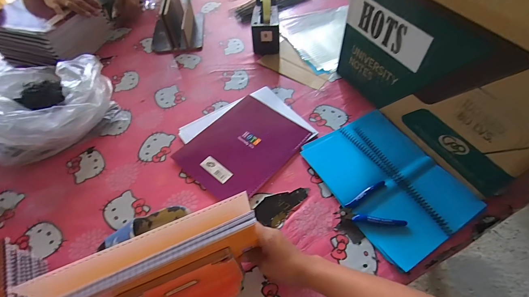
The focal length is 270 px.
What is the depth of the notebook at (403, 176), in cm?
54.0
